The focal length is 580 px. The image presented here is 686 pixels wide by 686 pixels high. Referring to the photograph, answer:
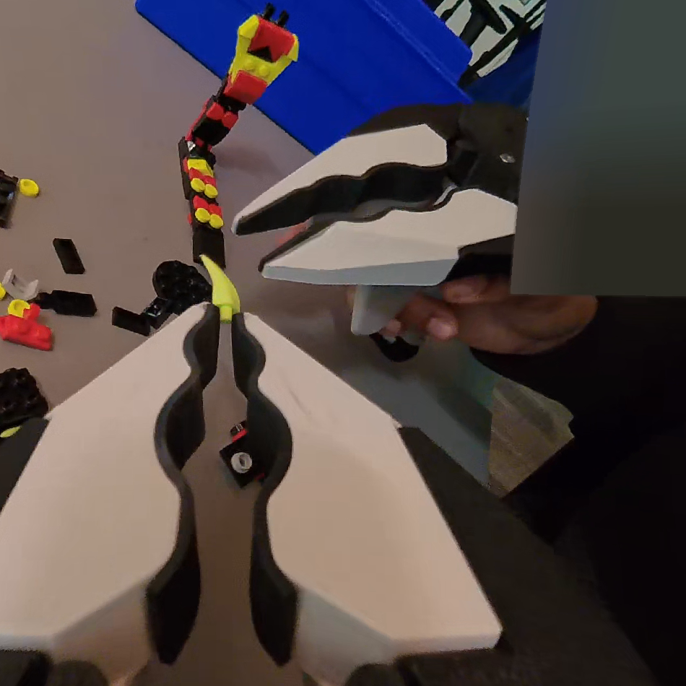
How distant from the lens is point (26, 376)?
6.60 inches

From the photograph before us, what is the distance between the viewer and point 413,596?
70 millimetres

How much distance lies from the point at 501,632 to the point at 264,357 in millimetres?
64

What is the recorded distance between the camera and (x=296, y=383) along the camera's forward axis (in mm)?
105

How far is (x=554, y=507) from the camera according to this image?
15.93 inches

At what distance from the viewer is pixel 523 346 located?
0.33 m

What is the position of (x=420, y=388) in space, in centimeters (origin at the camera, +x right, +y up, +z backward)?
(4.3, -2.8, -36.8)

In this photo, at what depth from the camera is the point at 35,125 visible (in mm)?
253

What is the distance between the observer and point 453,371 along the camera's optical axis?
1.367 ft

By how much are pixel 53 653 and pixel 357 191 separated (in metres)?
0.19

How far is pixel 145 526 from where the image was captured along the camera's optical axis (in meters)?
0.07

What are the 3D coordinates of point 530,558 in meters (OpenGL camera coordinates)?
(0.023, -0.027, -0.078)

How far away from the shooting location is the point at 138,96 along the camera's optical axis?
33.2 centimetres

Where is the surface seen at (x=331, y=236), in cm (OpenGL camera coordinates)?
(-0.6, 3.4, -19.0)
